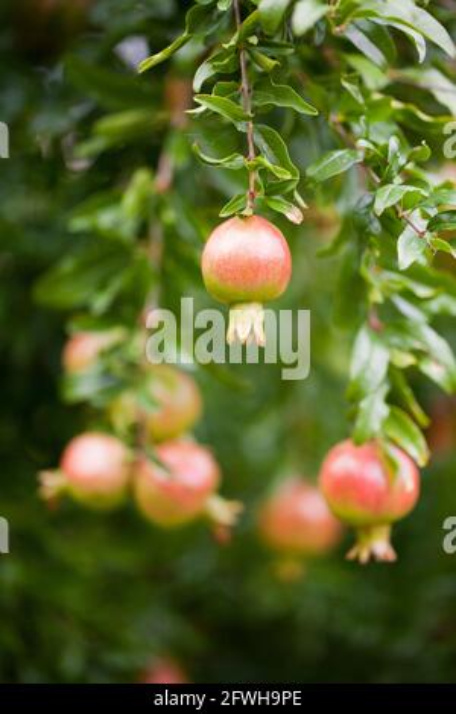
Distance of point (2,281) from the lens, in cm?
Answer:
143
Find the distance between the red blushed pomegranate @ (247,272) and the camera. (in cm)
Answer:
86
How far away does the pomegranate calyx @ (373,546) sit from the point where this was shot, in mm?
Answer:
1066
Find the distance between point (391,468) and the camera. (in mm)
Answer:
1008
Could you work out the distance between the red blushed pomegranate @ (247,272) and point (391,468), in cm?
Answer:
22
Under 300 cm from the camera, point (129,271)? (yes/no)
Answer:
Yes
